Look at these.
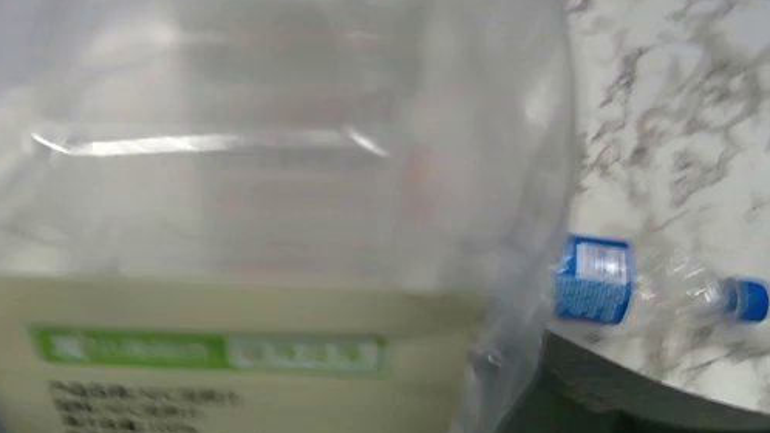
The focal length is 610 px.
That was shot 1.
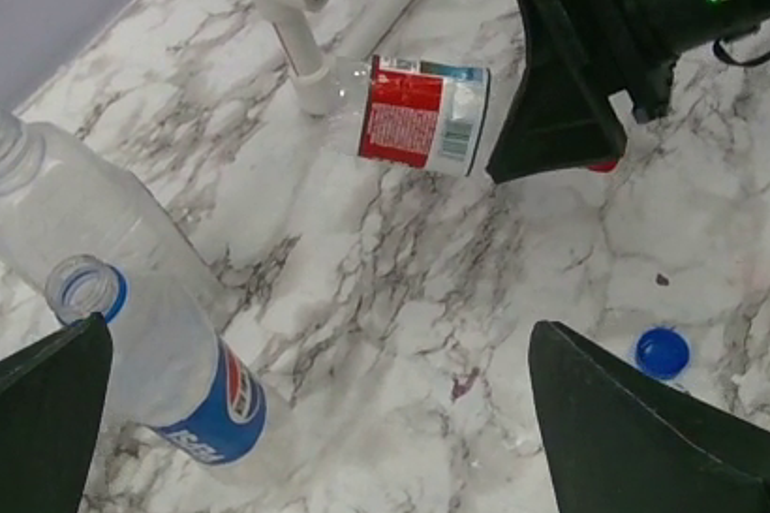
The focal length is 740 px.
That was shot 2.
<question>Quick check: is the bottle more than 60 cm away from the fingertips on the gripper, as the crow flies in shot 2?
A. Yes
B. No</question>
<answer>B</answer>
